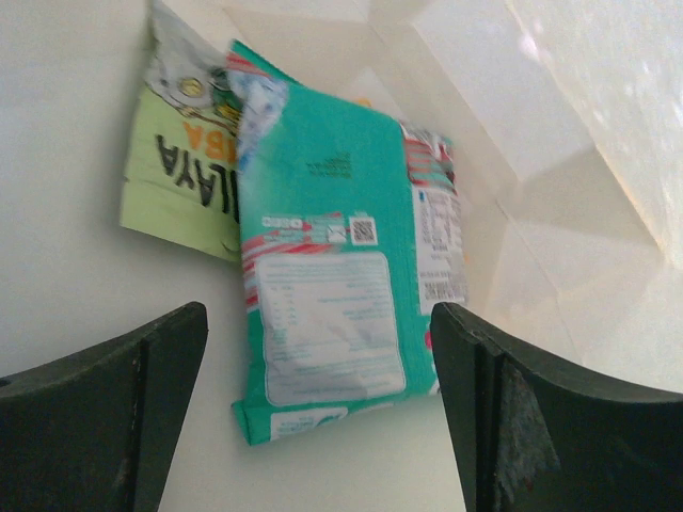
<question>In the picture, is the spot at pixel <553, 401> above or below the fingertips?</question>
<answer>Below</answer>
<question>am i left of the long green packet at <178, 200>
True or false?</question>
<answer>False</answer>
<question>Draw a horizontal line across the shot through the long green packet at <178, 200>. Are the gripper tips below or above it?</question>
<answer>Below</answer>
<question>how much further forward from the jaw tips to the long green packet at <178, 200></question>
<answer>~0.035 metres</answer>
